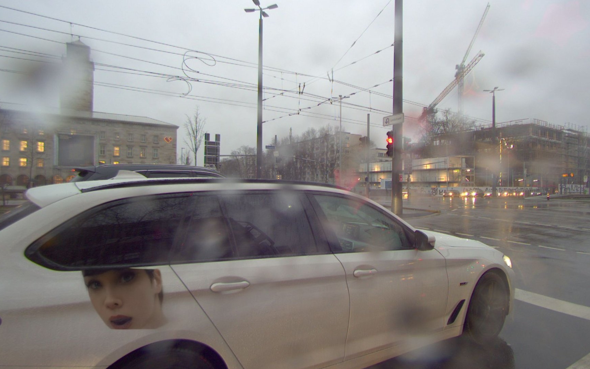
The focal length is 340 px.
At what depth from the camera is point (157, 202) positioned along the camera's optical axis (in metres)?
1.97

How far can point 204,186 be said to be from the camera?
207 centimetres

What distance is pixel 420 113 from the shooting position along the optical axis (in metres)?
14.3

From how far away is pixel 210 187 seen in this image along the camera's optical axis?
209 centimetres

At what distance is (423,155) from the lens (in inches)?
3143

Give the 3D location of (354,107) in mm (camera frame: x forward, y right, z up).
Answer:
(15049, 2657, 3307)

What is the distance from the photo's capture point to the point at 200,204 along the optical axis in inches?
82.0

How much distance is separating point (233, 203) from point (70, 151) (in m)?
53.9

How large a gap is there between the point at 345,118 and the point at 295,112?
8.55 metres

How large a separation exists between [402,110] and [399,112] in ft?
0.55

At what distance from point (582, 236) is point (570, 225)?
256cm

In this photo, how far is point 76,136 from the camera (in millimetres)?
46599

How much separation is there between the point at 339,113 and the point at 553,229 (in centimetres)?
878

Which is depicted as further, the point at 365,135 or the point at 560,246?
the point at 365,135

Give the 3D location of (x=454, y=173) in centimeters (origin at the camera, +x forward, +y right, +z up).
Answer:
(7628, 3631, 246)

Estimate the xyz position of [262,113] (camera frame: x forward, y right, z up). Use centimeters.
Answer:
(2316, -226, 474)

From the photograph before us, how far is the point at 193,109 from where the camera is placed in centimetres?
2196

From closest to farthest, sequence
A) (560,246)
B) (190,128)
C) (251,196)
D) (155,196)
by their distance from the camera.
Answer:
(155,196) < (251,196) < (560,246) < (190,128)

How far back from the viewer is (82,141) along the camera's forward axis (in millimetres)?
46902

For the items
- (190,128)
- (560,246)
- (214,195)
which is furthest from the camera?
(190,128)

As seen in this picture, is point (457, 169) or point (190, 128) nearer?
point (190, 128)

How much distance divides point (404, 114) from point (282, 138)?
10.7 metres

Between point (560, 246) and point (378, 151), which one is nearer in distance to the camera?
point (560, 246)
